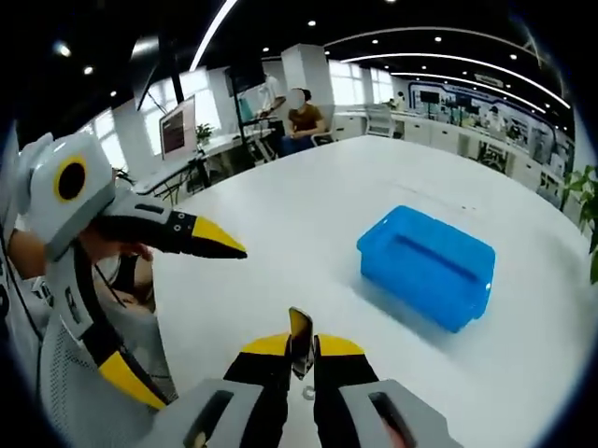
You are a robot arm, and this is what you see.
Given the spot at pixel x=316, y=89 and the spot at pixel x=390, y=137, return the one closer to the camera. spot at pixel x=390, y=137
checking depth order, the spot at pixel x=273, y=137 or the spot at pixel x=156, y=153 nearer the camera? spot at pixel x=273, y=137
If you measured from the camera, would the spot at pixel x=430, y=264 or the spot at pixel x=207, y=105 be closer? spot at pixel x=430, y=264
